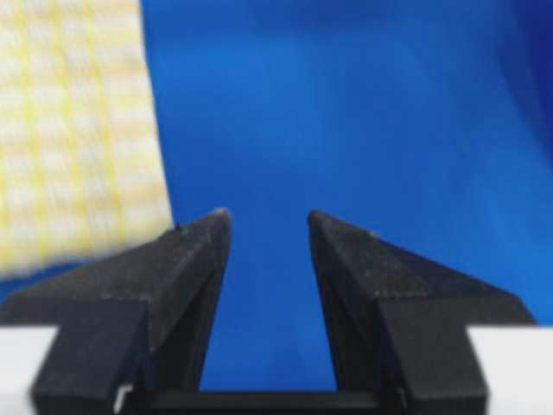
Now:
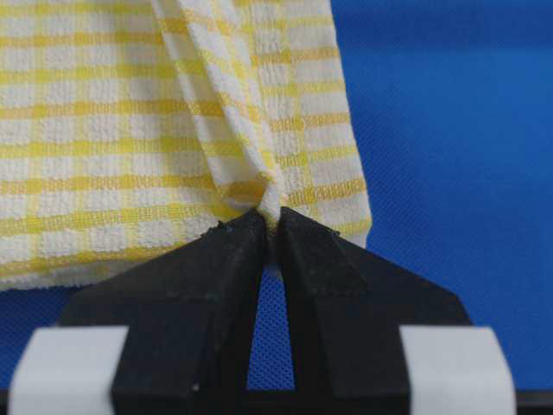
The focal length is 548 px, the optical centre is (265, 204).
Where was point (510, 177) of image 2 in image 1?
[281, 161]
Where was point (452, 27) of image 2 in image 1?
[233, 18]
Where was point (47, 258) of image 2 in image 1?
out of view
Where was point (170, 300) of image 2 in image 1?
on the gripper
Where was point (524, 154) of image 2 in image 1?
[295, 138]
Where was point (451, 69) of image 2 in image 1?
[230, 62]
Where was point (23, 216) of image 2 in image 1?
out of view
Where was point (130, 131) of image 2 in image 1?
out of view
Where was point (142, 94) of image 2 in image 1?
out of view
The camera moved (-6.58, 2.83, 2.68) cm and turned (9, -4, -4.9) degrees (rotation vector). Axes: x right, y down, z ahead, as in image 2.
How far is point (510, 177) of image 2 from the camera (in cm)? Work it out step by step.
In image 1: (281, 161)
Lens distortion: small
Without the rotation = (281, 161) rotated by (-9, 4, 4.9) degrees = (319, 250)
Shift in x = 319 - 510 = -191 px
Pixels from centre = 319 - 265 = 54 px
Depth = (focal length × move right - pixels from centre × move ahead) / shift = (548 × (-6.58) - 54 × 2.68) / (-191) = (-3605.84 - 144.72) / (-191) = -3750.56 / (-191) = 19.6 cm
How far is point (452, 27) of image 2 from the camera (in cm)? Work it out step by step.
In image 1: (233, 18)
Lens distortion: small
Without the rotation = (233, 18) rotated by (-9, 4, 4.9) degrees = (284, 110)
Shift in x = 284 - 452 = -168 px
Pixels from centre = 284 - 265 = 19 px
Depth = (focal length × move right - pixels from centre × move ahead) / shift = (548 × (-6.58) - 19 × 2.68) / (-168) = (-3605.84 - 50.92) / (-168) = -3656.76 / (-168) = 21.8 cm
